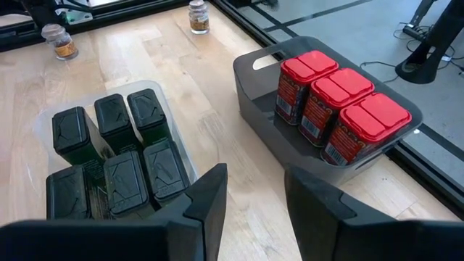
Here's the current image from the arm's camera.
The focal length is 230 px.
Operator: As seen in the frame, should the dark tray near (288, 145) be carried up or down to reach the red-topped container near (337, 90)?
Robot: up
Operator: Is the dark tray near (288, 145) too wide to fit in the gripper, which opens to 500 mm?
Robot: no
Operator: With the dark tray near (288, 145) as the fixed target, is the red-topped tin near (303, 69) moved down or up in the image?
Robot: down
